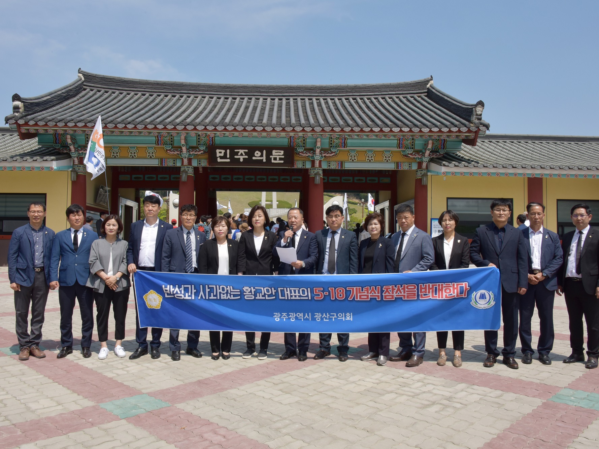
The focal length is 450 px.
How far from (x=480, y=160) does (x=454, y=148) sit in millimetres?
932

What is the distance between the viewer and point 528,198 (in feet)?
43.8

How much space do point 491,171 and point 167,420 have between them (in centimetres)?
1129

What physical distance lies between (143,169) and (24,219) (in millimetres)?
3974

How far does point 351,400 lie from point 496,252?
249 cm

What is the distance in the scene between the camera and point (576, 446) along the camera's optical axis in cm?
307

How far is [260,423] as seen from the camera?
3374 millimetres

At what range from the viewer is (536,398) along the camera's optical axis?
3.94 meters

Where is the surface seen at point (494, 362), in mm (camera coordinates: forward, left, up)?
(4949, -2153, -1523)

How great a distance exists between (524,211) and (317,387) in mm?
10947

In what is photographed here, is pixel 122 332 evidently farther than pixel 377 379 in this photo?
Yes

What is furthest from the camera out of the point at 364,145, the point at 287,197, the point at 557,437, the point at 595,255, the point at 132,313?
the point at 287,197

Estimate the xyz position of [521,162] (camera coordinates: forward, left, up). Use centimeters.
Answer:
(1318, -651, 183)

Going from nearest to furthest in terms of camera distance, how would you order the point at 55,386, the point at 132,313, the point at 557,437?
the point at 557,437 → the point at 55,386 → the point at 132,313

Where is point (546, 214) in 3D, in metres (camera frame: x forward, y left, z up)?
(13.52, -7.44, 0.29)

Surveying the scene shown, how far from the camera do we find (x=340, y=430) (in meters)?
3.28

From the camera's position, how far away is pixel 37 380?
4.30m

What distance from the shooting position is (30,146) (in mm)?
13740

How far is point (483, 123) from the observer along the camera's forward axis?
11.3 metres

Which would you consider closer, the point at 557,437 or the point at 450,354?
the point at 557,437

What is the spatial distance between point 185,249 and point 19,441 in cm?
266

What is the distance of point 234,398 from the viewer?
12.7 feet
